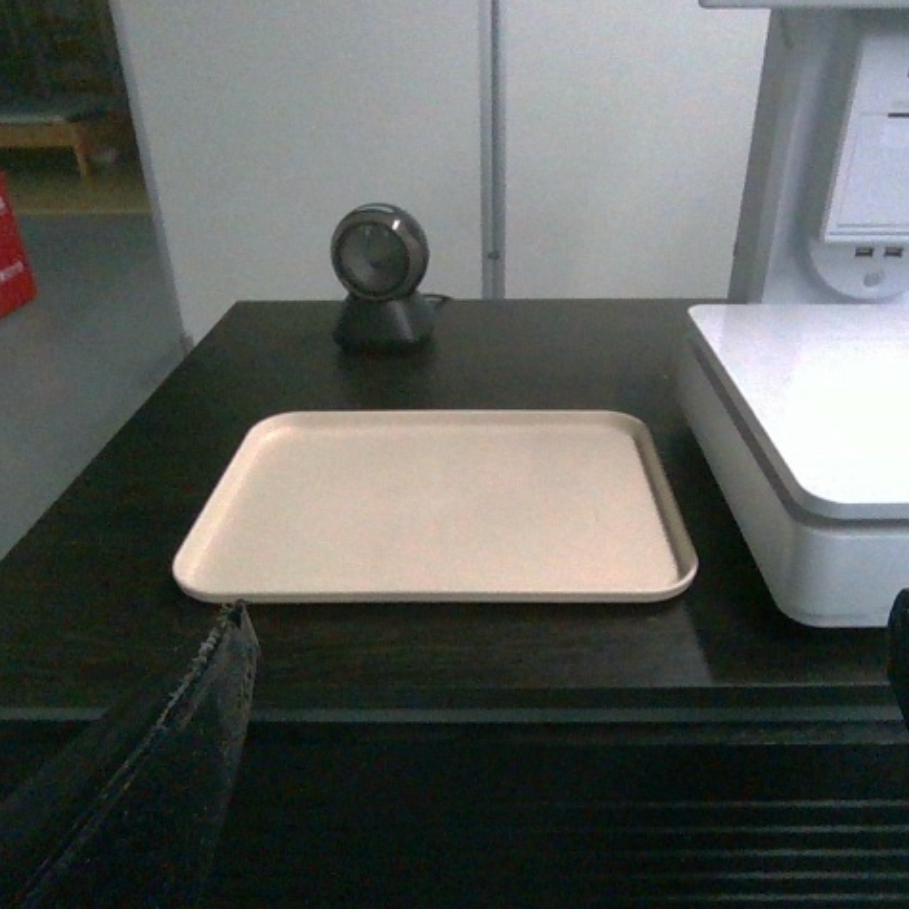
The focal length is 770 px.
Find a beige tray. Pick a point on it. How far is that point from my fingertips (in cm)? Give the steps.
Where the fingertips would meet: pixel (567, 640), depth ~ 10.0 cm
Beige tray: pixel (337, 506), depth ~ 51.3 cm
Forward = object depth - fingertip depth = 51.3 - 10.0 = 41.3 cm
Right of the fingertips ~ -11.7 cm
Down from the fingertips ~ 0.4 cm
Total distance = sqrt(forward**2 + right**2 + down**2) = sqrt(41.3**2 + (-11.7)**2 + 0.4**2) = 42.9 cm
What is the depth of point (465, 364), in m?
0.72
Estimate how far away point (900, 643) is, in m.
0.10
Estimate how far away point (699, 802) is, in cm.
39.9
